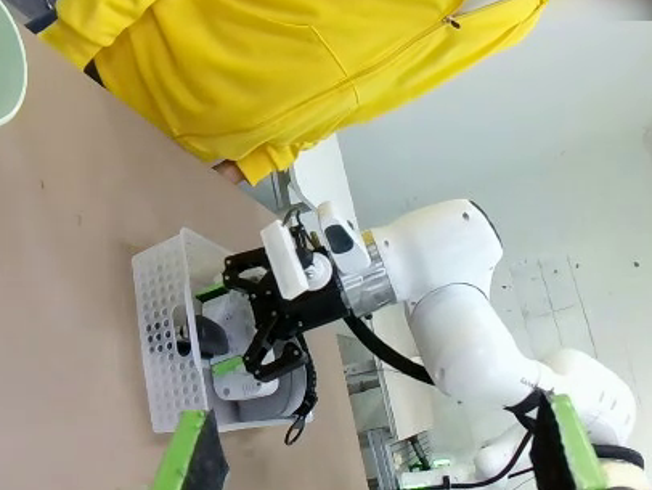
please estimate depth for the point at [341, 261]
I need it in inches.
22.6 in.

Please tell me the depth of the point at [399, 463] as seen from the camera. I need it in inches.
88.0 in.

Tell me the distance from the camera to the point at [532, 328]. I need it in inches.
138.7 in.

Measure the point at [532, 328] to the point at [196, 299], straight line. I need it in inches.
129.0 in.

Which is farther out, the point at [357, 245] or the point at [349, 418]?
The point at [349, 418].

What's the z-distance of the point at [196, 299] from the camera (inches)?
24.8 in.

